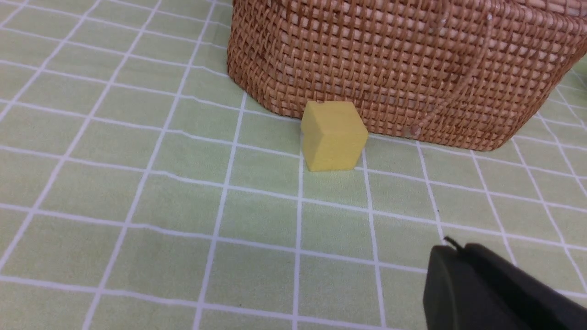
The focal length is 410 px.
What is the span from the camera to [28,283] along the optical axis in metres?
0.189

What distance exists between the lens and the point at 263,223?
0.243 m

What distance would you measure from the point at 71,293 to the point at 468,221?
0.807 ft

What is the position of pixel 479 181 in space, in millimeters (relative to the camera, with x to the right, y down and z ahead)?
(144, 9, 327)

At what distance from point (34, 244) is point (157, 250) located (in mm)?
57

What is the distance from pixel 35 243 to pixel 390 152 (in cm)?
23.9

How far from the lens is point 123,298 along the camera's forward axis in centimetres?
19.4

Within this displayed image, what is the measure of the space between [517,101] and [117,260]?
0.276 m

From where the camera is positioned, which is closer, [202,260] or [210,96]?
[202,260]

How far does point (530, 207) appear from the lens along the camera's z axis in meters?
0.321

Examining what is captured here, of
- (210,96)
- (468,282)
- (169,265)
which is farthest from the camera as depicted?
(210,96)

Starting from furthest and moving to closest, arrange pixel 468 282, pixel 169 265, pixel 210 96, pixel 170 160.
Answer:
pixel 210 96
pixel 170 160
pixel 169 265
pixel 468 282

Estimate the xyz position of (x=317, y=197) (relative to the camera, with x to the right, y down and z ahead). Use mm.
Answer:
(14, 18, 270)

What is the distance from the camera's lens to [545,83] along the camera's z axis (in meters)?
0.285

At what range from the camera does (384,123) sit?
1.025ft

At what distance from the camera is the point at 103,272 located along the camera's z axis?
0.659 ft

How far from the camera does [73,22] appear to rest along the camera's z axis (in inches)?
13.64

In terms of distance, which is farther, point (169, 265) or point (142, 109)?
point (142, 109)

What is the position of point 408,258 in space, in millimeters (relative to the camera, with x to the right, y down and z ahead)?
(68, 54, 253)

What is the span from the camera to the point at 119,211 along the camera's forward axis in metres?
0.226

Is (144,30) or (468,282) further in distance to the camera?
(144,30)

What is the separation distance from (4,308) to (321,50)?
222 millimetres

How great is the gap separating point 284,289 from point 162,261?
64 mm
